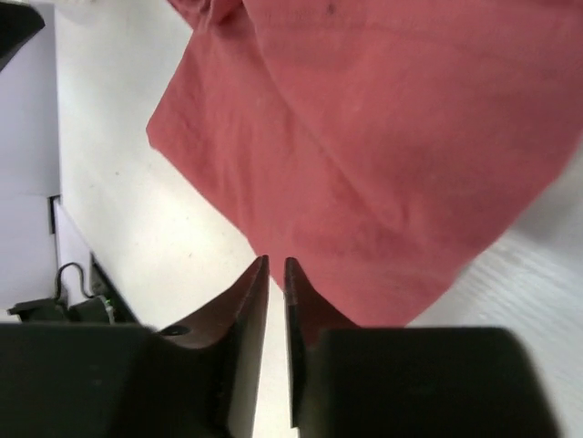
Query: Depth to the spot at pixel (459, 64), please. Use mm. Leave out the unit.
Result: 173
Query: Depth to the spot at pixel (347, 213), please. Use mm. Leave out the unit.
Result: 230
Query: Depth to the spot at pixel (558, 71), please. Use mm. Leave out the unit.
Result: 150
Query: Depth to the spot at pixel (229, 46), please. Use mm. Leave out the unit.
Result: 273
